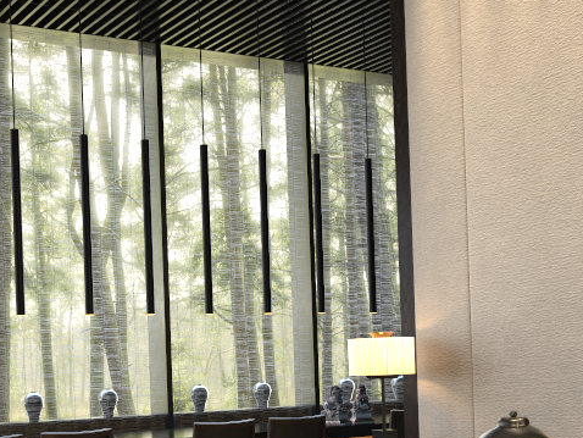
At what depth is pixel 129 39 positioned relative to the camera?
9.25 m

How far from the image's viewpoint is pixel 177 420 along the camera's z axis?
910cm

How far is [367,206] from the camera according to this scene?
8.92 metres

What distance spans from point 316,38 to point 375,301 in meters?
2.32

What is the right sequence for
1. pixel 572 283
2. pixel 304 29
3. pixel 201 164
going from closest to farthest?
1. pixel 572 283
2. pixel 201 164
3. pixel 304 29

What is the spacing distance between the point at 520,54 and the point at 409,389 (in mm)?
1984

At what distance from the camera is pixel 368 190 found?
894cm

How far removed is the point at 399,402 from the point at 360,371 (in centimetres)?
453

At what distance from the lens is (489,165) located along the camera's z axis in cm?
586

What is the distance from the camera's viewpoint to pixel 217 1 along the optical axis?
8536 mm

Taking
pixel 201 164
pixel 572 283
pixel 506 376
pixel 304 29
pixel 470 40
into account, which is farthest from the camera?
pixel 304 29

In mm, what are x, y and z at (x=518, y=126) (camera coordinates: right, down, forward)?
(1167, -466, 5695)

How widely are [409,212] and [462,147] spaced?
0.57 m

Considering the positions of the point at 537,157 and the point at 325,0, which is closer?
the point at 537,157

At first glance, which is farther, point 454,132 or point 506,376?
point 454,132

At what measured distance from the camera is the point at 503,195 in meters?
5.76

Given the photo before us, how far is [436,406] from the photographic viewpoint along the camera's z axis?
20.1ft

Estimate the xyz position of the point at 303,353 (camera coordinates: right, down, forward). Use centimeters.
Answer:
(11, 125, 999)

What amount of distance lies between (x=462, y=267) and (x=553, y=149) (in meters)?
0.87

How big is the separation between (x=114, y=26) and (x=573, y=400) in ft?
17.1

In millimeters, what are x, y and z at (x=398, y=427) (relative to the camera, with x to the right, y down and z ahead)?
(786, 1525, 7822)

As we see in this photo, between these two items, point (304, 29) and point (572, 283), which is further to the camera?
point (304, 29)

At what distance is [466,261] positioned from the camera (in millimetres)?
5974
